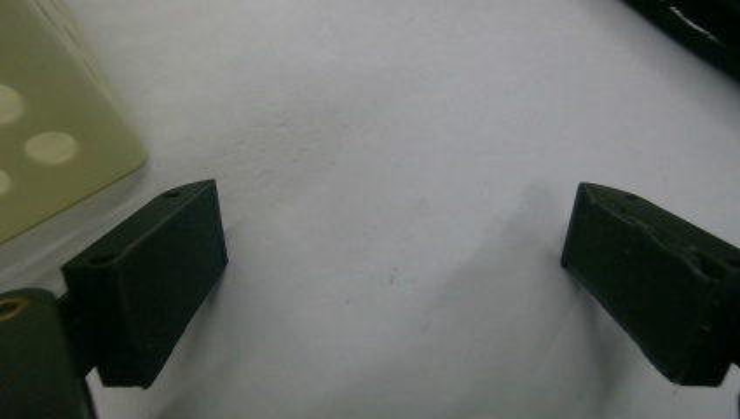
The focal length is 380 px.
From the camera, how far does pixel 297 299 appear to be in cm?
9.4

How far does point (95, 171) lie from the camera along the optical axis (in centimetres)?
10.0

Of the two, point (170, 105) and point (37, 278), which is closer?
point (37, 278)

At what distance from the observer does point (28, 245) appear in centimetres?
9.9

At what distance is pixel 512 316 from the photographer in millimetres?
93

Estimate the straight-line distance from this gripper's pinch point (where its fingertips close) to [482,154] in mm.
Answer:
32

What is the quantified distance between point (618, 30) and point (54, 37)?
173 mm

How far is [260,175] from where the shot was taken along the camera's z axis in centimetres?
10.9

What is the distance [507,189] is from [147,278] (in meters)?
0.091

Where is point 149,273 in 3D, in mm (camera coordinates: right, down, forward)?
(-36, 10, 61)

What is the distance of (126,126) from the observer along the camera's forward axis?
0.328ft

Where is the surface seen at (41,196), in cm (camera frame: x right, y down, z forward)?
(-8.4, -0.3, 9.5)

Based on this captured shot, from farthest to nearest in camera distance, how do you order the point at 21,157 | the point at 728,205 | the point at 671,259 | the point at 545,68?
the point at 545,68
the point at 728,205
the point at 21,157
the point at 671,259

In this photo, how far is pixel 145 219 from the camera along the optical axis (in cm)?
6.8

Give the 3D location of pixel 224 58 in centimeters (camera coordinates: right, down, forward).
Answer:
(-5.0, -5.2, 12.9)

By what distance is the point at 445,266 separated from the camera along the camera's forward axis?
0.323ft

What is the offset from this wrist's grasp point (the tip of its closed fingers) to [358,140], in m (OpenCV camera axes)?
(-0.008, -0.016, 0.008)

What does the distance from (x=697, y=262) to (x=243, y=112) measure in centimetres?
11.6

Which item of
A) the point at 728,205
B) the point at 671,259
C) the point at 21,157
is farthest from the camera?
the point at 728,205

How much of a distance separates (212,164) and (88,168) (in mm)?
30

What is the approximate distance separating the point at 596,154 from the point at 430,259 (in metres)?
0.064

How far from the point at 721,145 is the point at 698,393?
3.20 inches

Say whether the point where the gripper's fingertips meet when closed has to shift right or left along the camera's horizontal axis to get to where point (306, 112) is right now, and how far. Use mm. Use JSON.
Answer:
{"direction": "left", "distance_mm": 25}

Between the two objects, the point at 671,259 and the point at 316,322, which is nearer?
the point at 671,259

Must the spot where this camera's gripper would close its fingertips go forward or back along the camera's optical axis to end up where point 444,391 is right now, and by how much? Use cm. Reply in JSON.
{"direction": "back", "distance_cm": 2.2}

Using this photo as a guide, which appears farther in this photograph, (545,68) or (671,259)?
(545,68)

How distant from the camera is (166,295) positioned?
6.6cm
